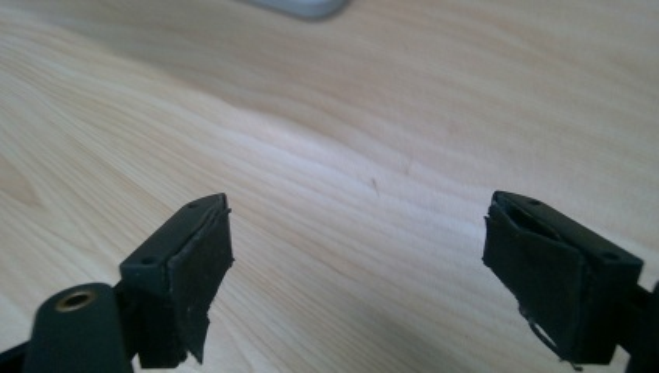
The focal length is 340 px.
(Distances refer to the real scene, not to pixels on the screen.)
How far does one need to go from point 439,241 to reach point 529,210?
0.073 m

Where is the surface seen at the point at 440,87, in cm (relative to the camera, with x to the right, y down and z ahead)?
(6.4, -5.7, 19.2)

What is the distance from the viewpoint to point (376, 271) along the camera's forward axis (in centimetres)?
15.0

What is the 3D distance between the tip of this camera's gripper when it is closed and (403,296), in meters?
0.055

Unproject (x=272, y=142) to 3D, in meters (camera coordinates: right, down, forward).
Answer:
(-0.031, -0.025, 0.187)

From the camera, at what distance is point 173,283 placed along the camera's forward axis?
6.5cm

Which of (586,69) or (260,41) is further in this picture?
(260,41)

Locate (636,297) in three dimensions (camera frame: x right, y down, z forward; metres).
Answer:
(0.059, 0.021, 0.064)

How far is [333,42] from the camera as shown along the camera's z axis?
0.217m

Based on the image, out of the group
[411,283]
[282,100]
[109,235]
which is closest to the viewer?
[411,283]

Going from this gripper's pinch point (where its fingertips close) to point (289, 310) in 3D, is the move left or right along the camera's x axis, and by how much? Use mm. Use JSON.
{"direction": "left", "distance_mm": 26}

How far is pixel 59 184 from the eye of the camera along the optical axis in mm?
189

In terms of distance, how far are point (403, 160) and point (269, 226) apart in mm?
75

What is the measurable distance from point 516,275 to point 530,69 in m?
0.156

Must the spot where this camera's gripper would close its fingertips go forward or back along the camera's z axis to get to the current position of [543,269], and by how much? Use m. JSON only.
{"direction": "back", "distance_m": 0.037}

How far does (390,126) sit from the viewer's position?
0.602 feet

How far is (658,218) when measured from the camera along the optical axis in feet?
0.483

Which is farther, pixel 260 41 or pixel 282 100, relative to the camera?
pixel 260 41

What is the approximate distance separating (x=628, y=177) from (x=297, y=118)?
0.166 metres

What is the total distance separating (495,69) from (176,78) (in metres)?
0.196

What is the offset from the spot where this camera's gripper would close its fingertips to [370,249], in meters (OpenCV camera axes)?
(0.010, 0.020, 0.042)

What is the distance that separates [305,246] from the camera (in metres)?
0.158

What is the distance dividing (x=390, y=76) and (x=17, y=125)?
23.7 cm

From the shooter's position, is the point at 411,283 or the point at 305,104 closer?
the point at 411,283

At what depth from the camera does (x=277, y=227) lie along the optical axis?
0.537 ft

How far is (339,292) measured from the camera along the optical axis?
0.147 m

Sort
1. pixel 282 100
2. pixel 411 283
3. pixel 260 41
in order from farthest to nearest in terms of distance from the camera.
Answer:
pixel 260 41 > pixel 282 100 > pixel 411 283
